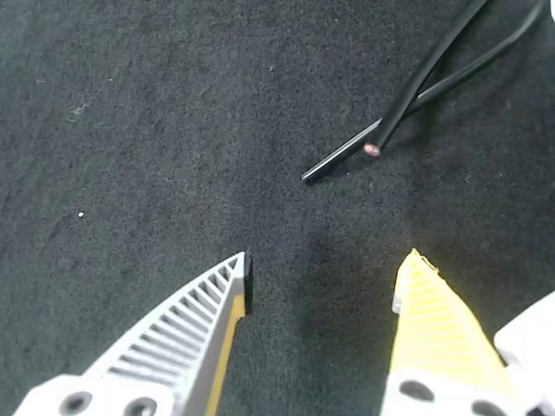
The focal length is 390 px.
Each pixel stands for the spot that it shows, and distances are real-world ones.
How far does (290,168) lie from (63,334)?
117 mm

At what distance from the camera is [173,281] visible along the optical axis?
158 mm

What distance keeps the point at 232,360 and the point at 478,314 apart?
0.283ft

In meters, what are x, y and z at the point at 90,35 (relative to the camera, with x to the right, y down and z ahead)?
(-0.087, -0.082, 0.193)

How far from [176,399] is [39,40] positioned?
20.1cm

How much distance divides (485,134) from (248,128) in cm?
8.8

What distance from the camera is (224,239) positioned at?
0.156 meters

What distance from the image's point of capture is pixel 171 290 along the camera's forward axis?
0.158 meters

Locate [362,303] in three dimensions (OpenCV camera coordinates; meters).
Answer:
(0.033, 0.035, 0.139)

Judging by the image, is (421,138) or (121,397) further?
(421,138)

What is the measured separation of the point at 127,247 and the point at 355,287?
9.5cm

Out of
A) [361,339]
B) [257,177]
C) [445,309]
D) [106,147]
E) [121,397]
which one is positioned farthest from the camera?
[106,147]

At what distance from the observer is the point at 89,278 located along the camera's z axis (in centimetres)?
16.8

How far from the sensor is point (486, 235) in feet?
0.438

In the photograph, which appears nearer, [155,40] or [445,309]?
[445,309]

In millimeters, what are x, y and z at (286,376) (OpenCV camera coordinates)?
(7, 62, 141)

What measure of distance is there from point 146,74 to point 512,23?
15.0 cm

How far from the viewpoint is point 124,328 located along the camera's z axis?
0.160 metres

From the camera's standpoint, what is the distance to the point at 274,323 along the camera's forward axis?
145mm

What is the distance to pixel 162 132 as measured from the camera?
17.3cm

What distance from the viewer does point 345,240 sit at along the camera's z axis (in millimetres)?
144

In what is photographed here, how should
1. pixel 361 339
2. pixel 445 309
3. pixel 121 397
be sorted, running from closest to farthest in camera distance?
1. pixel 121 397
2. pixel 445 309
3. pixel 361 339
